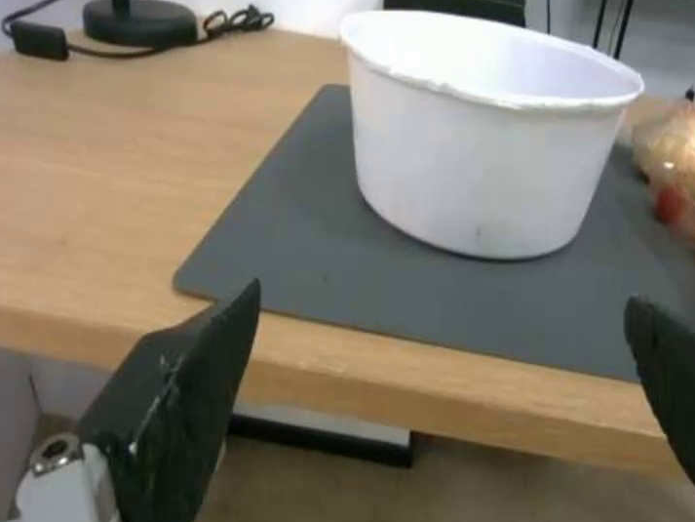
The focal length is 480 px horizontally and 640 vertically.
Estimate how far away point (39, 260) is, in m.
0.291
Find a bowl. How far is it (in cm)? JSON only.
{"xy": [482, 163], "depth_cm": 29.3}
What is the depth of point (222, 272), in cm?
29.7
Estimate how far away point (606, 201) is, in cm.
43.0
